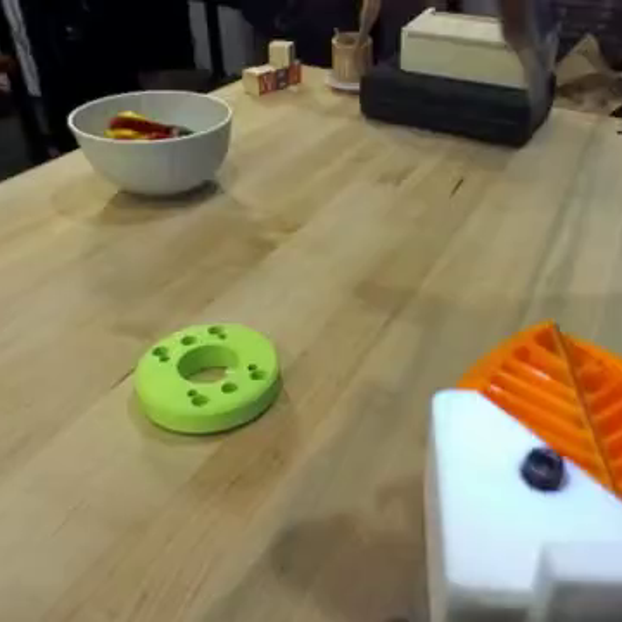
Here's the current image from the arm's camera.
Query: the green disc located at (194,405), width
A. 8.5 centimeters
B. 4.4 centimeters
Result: A
